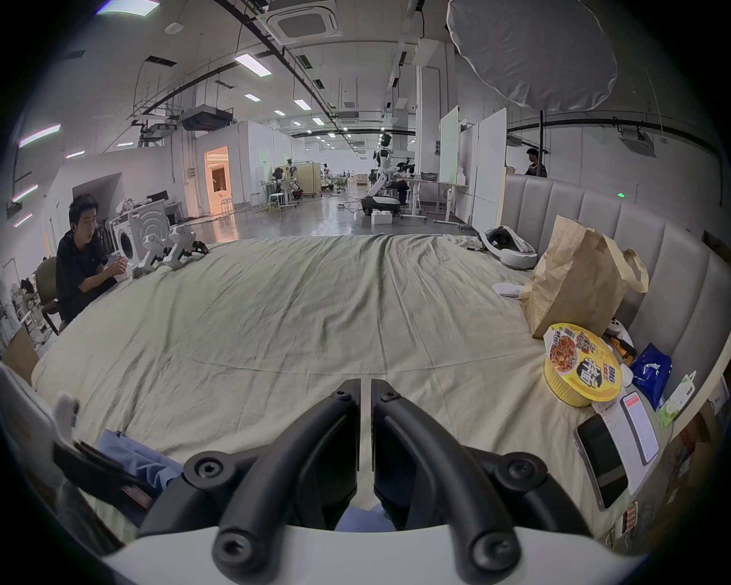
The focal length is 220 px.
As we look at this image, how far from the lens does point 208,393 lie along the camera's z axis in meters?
0.253

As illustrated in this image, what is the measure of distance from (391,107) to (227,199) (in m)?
5.980

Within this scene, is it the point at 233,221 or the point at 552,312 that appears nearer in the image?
the point at 552,312

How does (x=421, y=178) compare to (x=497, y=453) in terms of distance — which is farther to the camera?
(x=421, y=178)

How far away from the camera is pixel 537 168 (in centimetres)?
250.2

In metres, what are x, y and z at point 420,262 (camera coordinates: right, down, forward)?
(0.176, -0.100, 0.684)

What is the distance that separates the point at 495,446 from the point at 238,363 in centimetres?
40.0

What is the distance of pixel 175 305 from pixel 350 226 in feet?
10.481

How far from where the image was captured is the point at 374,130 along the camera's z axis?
5.532 metres

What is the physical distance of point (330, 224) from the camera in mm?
3549

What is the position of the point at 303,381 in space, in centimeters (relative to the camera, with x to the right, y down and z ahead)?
(-9.2, 13.1, 29.5)

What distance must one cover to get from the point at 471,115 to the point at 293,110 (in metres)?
5.512

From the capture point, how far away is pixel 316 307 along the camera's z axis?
18.09 inches

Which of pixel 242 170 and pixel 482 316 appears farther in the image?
pixel 242 170

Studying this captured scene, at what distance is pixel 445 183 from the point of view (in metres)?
3.207

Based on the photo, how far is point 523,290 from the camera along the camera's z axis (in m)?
0.436

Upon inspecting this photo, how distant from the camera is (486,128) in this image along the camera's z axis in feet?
6.931

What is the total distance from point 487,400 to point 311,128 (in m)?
7.912

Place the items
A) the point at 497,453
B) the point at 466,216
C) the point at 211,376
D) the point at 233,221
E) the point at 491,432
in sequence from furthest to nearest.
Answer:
the point at 233,221, the point at 466,216, the point at 211,376, the point at 491,432, the point at 497,453

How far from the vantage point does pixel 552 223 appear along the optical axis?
56.9 centimetres

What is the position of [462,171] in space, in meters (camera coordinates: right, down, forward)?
(1.617, -2.034, 3.047)

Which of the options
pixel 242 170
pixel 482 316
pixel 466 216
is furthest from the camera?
pixel 242 170

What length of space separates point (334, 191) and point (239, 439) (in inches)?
267.63
